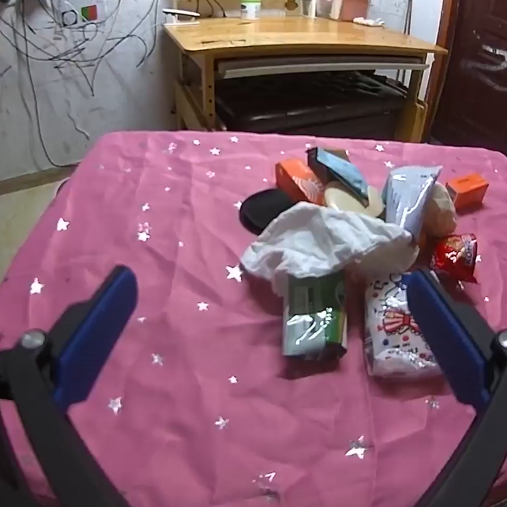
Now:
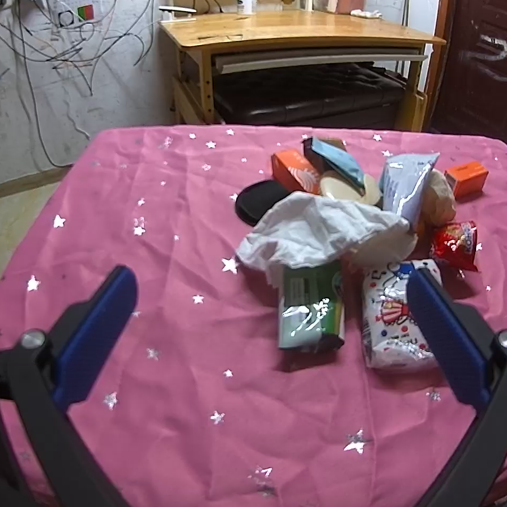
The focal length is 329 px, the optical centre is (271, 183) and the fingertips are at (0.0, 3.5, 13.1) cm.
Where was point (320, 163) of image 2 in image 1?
[324, 173]
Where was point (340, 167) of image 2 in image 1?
[344, 178]
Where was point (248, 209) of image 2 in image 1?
[252, 217]
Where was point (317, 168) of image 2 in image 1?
[321, 178]
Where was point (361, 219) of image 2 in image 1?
[365, 231]
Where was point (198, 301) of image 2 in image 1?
[202, 308]
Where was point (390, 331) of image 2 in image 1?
[392, 340]
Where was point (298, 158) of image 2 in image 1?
[302, 167]
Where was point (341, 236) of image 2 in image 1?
[346, 247]
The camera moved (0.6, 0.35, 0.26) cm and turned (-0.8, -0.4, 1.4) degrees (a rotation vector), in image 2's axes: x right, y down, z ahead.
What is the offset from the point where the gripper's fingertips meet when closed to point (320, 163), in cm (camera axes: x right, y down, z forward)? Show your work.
Same point in image 1: (324, 173)
Lens distortion: small
Without the rotation = (324, 173) rotated by (0.8, 0.4, -1.4) degrees = (326, 167)
Shift in x = 326 - 320 = 6 px, too small to triangulate
Depth by eye ≈ 26.8 cm
Right of the camera = (x - centre x) × depth / focal length = (320 - 271) × 26.8 / 329 = 4.0 cm
Down from the camera = (y - centre y) × depth / focal length = (163 - 183) × 26.8 / 329 = -1.6 cm
Offset = (right, down, depth) - fingertips = (4.0, -1.6, 26.8) - (0.0, 3.5, 13.1) = (4.0, -5.1, 13.7) cm
Would the fingertips close on that exact spot? no
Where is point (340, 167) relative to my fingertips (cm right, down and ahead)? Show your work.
Same point in image 1: (344, 178)
Lens distortion: small
Without the rotation = (344, 178) rotated by (0.8, 0.4, -1.4) degrees = (346, 172)
Shift in x = 346 - 340 = 6 px, too small to triangulate
Depth by eye ≈ 26.0 cm
Right of the camera ≈ 5.6 cm
Down from the camera ≈ -1.3 cm
Offset = (right, down, depth) - fingertips = (5.6, -1.3, 26.0) - (0.0, 3.5, 13.1) = (5.6, -4.8, 12.9) cm
Would the fingertips close on that exact spot? no
